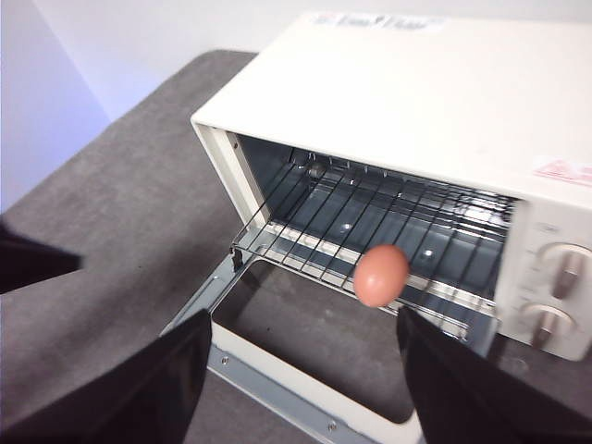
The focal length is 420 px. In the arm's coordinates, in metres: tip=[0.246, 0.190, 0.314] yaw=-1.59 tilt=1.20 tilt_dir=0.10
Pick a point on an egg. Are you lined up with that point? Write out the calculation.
Egg: at (381, 274)
Spot straight below the gripper: below the image
Error right in the image ≈ 0.018 m
Error up in the image ≈ 0.161 m
Image right, in the arm's axes = (cos(yaw), sin(yaw)) = (cos(-1.59), sin(-1.59)) = (-0.019, -1.000)
Image up, in the arm's axes = (-sin(yaw), cos(yaw)) = (1.000, -0.019)
Move = error right * image right + error up * image up = 0.018 * (-0.019, -1.000) + 0.161 * (1.000, -0.019) = (0.161, -0.021) m
New position = tip + move = (0.246, 0.190) + (0.161, -0.021) = (0.407, 0.169) m
Distance to move = sqrt(0.161^2 + (-0.021)^2) = 0.162 m
Lined up (within 0.02 m)? 0.162 >= 0.02, so no
